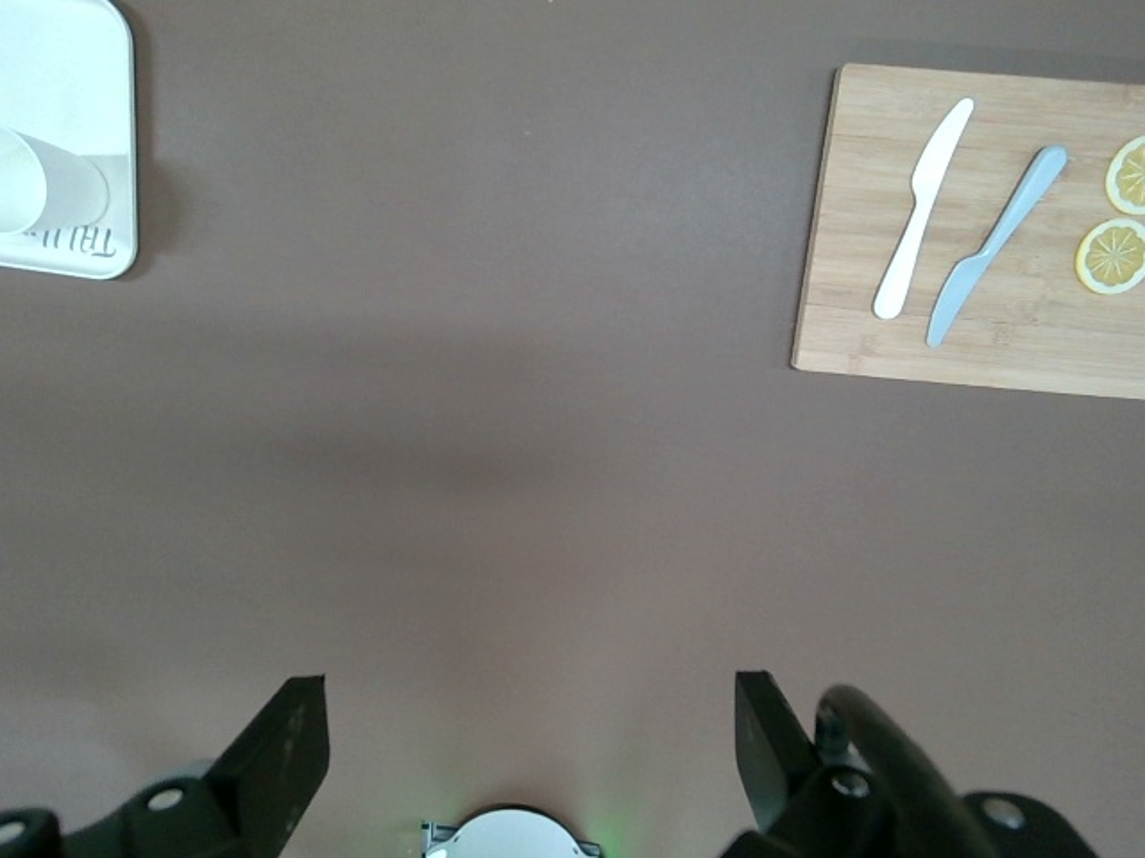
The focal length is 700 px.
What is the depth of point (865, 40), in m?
0.533
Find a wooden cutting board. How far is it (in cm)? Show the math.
Pixel: (1031, 329)
Opposite edges: (968, 383), (992, 75)
Span in pixels = √((992 − 968)² + (383 − 75)²) = 309 px
Actual span ≈ 24.1 cm
Depth = focal length × actual span / span in pixels = 700 × 24.1 / 309 = 54.6 cm
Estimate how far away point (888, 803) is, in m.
0.098
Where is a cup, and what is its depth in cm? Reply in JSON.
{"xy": [54, 188], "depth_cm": 54.3}
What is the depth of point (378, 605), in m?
0.661
